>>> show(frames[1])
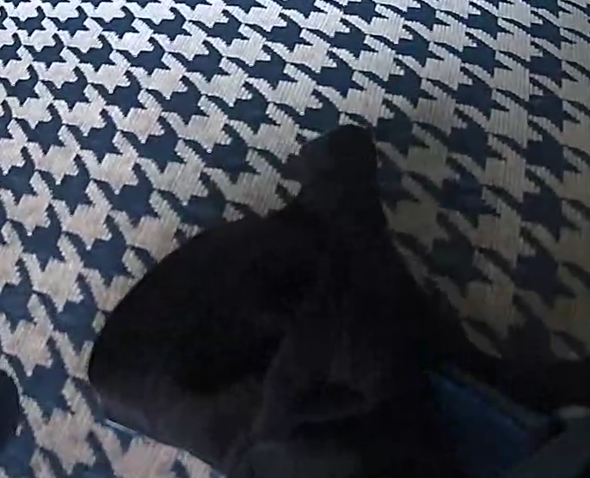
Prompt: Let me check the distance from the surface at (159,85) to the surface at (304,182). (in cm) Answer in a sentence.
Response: As the crow flies, the surface at (159,85) to the surface at (304,182) is 7.6 cm.

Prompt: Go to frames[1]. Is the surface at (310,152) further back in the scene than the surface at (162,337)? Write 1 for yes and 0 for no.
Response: 1

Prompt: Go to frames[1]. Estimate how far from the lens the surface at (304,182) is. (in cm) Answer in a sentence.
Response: The photo places the surface at (304,182) at a depth of 19.5 cm.

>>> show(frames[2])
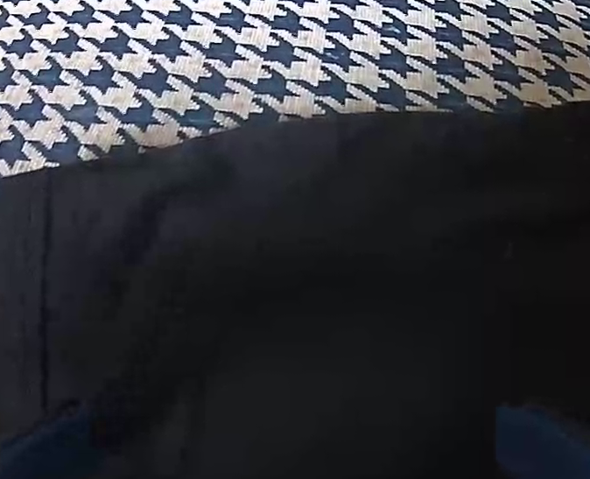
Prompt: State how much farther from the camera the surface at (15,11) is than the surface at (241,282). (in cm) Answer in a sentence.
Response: The depth gap between the surface at (241,282) and the farther surface at (15,11) is 11.4 cm.

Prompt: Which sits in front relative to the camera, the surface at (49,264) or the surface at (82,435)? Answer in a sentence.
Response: Between the surface at (49,264) and the surface at (82,435), the one closer to the camera is the surface at (82,435).

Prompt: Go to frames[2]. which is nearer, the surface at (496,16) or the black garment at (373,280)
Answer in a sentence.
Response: Weighing the surface at (496,16) against the black garment at (373,280) for camera distance, the nearer is the black garment at (373,280).

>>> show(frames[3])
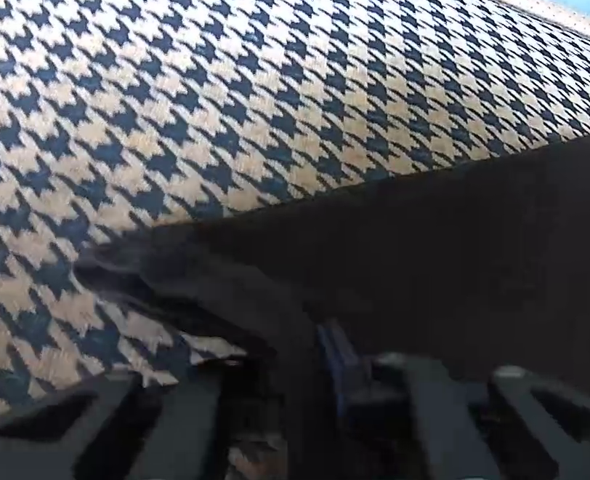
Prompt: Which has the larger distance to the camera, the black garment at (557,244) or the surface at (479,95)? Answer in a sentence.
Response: Ranking the black garment at (557,244) and the surface at (479,95) by depth, the farther comes out as the surface at (479,95).

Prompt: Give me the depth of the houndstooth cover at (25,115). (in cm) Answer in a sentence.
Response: The houndstooth cover at (25,115) lies at roughly 22.0 cm from the camera.

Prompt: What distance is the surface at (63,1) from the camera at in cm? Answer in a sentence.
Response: The surface at (63,1) lies at roughly 27.3 cm from the camera.

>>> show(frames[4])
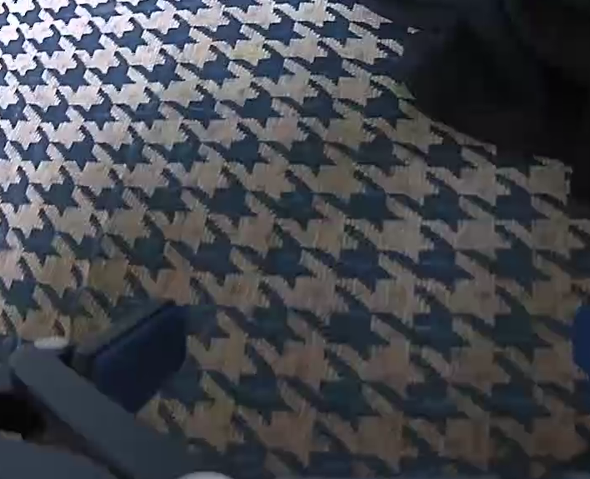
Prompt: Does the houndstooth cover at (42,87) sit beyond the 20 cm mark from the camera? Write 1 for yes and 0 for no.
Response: 1

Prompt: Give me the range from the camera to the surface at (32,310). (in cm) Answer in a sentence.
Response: The surface at (32,310) is at a depth of 21.0 cm.

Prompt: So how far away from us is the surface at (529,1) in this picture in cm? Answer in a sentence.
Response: The distance between the camera and the surface at (529,1) comes out to 16.8 cm.

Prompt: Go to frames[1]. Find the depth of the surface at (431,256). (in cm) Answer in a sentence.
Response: Looking through the camera, the surface at (431,256) is about 17.9 cm away.

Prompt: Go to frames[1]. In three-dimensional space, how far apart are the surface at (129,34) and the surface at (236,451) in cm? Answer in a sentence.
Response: The 3D distance between the surface at (129,34) and the surface at (236,451) comes to 18.1 cm.

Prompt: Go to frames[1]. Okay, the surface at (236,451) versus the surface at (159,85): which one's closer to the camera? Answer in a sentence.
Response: When the surface at (236,451) and the surface at (159,85) are compared by distance to the camera, the closer is the surface at (236,451).

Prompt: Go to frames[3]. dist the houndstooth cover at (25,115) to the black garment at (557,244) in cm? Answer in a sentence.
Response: A string stretched from the houndstooth cover at (25,115) to the black garment at (557,244) would measure 24.9 cm.

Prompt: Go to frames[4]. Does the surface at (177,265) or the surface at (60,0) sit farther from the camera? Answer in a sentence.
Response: Ranking the surface at (177,265) and the surface at (60,0) by depth, the farther comes out as the surface at (60,0).

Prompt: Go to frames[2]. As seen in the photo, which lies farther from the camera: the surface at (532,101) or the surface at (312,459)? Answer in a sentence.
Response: Of the surface at (532,101) and the surface at (312,459), the one sitting further away is the surface at (532,101).

